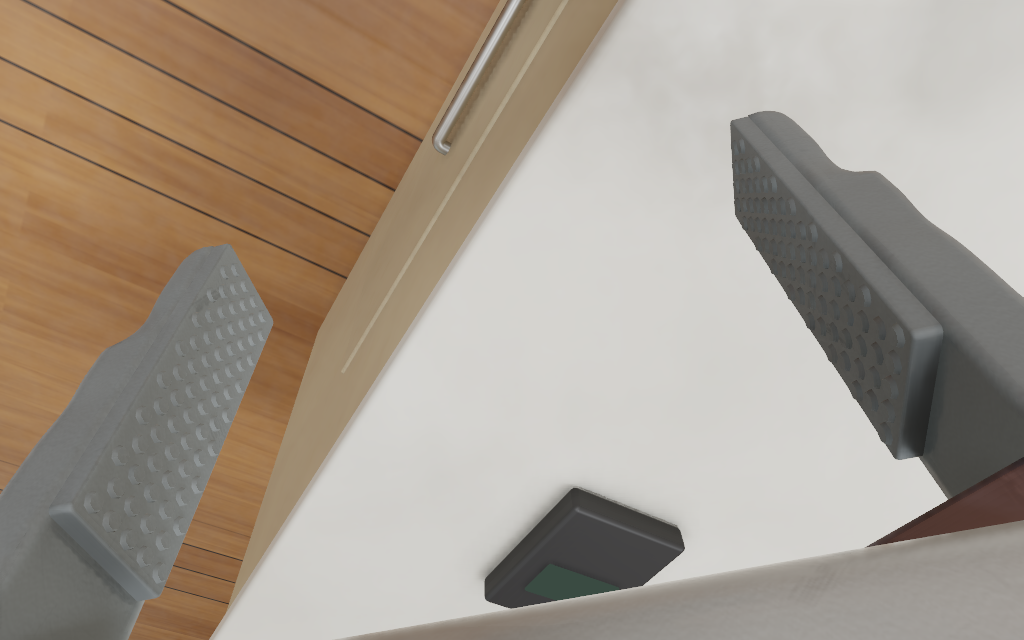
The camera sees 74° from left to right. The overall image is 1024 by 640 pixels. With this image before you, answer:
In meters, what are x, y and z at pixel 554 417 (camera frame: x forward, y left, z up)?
(0.622, -0.039, -0.089)

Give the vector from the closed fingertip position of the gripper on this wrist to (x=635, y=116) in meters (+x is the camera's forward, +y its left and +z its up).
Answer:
(0.316, -0.090, 0.118)

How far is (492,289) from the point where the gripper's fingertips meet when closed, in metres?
0.394

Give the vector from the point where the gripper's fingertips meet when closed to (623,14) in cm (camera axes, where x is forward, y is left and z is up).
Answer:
(28.0, -7.6, 17.1)

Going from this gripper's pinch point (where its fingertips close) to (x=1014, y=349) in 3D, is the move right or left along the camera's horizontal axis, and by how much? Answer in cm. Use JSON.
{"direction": "right", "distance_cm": 5.8}

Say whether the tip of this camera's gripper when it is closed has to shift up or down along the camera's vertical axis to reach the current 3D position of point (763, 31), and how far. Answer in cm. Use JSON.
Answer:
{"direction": "up", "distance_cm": 16.4}

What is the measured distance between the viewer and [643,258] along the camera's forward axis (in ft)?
1.728

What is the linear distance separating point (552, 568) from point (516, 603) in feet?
0.253

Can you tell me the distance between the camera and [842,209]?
3.86 inches

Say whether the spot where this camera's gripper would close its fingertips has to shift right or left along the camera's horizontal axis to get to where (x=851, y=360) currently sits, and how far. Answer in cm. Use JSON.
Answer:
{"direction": "right", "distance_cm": 5.4}

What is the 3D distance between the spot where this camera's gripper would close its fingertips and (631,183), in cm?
36.5

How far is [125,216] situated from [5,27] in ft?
1.314

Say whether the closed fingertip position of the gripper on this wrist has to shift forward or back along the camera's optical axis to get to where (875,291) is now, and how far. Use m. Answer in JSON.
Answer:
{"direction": "back", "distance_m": 0.061}

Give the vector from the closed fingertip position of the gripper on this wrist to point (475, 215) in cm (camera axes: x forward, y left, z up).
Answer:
(53.1, 3.0, 8.5)

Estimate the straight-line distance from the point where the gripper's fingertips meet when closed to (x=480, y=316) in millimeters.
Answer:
409

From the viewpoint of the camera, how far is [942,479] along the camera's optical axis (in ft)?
0.277

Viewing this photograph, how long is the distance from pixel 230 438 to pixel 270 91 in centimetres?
100.2

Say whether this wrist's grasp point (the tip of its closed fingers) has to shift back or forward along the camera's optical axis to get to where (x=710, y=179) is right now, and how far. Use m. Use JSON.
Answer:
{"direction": "forward", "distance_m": 0.345}

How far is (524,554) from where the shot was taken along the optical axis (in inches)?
27.61

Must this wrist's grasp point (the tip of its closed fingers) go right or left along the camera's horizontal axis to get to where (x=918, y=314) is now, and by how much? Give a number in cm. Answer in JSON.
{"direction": "right", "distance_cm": 5.3}
